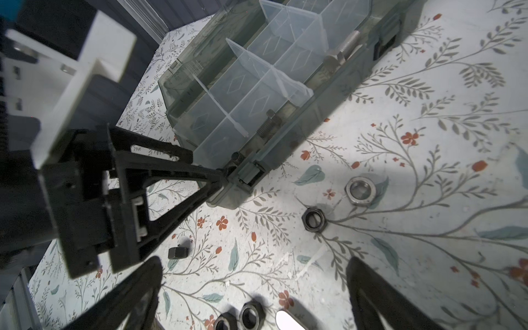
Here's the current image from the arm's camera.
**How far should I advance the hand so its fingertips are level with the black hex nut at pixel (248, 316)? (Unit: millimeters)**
approx. 33mm

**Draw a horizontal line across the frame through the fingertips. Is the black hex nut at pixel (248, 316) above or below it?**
below

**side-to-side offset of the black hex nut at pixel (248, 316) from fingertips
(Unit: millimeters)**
4mm left

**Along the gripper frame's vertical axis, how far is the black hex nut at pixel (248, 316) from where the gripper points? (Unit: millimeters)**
116mm down

